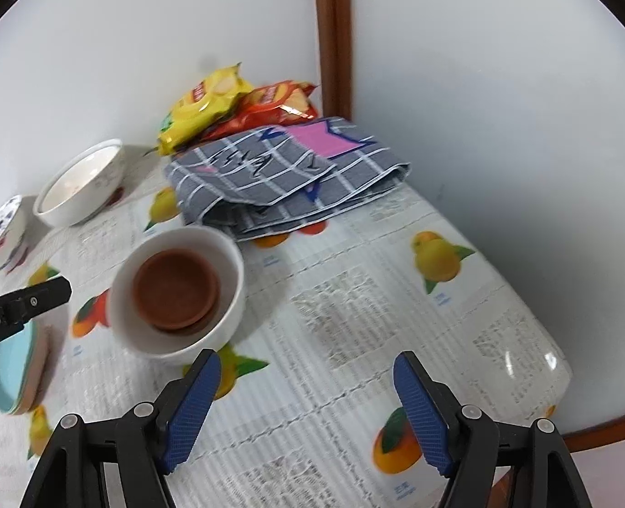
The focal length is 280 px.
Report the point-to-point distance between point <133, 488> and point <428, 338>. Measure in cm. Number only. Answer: 23.5
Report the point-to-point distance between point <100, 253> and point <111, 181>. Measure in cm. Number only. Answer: 11.9
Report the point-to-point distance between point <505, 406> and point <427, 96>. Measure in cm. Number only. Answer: 44.4
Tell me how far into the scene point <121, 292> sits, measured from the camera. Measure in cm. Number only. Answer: 20.0
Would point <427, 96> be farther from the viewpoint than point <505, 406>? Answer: yes
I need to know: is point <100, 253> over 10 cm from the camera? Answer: yes
